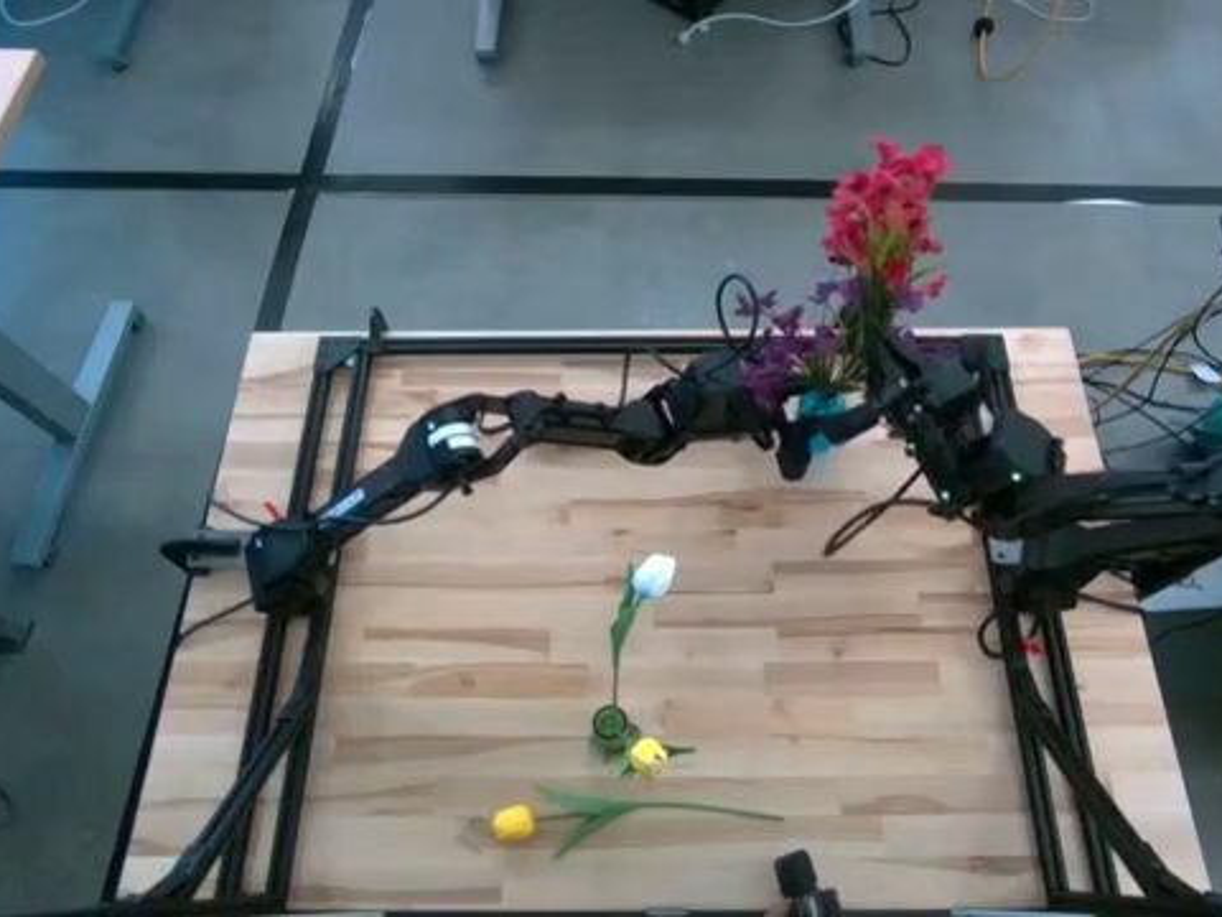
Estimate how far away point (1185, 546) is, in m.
0.784
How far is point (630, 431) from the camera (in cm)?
93.8
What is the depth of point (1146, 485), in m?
0.744
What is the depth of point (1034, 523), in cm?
80.1
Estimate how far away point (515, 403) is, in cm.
85.2
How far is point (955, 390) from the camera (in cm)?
74.8
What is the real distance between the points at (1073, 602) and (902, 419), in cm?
32.1
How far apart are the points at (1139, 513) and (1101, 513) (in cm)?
3.1
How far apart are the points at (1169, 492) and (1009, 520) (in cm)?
13.6
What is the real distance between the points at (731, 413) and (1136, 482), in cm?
43.1
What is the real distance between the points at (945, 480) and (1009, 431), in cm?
8.6
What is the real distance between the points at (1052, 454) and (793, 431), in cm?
30.7
